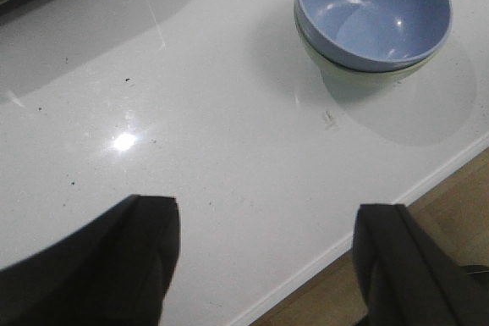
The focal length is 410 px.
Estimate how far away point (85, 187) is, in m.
0.365
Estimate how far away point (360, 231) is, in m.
0.107
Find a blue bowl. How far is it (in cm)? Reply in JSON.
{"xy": [373, 8], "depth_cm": 40.2}
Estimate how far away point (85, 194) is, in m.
0.362
